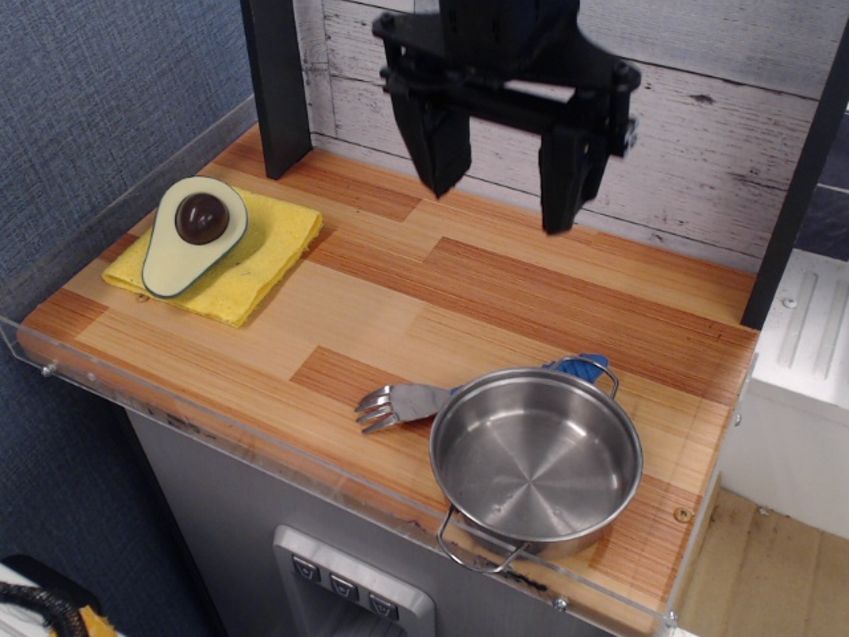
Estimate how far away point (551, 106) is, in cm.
27.7
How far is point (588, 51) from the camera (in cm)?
26.4
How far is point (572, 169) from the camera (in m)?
0.27
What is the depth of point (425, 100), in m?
0.29
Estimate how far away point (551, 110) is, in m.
0.28
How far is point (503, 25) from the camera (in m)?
0.25
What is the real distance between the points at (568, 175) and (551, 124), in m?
0.02
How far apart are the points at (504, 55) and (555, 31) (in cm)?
2.9
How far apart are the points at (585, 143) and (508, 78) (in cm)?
3.3
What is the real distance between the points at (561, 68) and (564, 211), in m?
0.05
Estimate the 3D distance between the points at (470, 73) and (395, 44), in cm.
3.6
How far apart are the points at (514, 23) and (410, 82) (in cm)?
5.5
